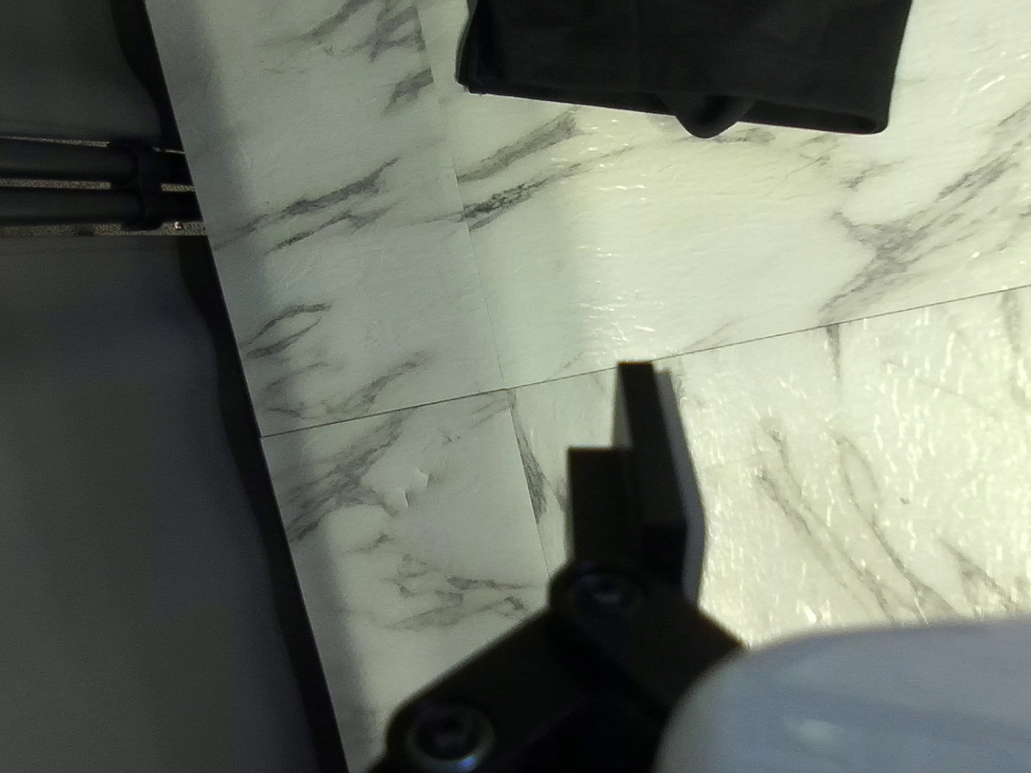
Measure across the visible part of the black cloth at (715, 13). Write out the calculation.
Physical size ≈ 21.4 cm
Edge pixels: (473, 13), (906, 13)
Apparent size = 906 − 473 = 433 px
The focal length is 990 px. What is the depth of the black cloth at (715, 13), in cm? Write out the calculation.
Depth = focal length × physical size / apparent size = 990 × 21.4 / 433 = 48.9 cm
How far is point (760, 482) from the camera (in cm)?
53.2
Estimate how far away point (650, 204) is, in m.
0.52
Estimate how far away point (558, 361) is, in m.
0.55
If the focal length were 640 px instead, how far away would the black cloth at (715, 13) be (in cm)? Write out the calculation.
Depth = focal length × physical size / apparent size = 640 × 21.4 / 433 = 31.6 cm
